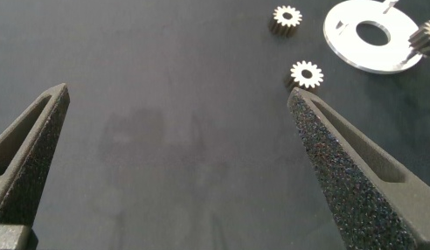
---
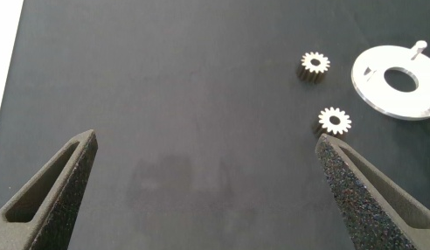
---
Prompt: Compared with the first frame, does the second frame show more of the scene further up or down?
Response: Up

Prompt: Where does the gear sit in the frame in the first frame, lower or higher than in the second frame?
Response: Higher

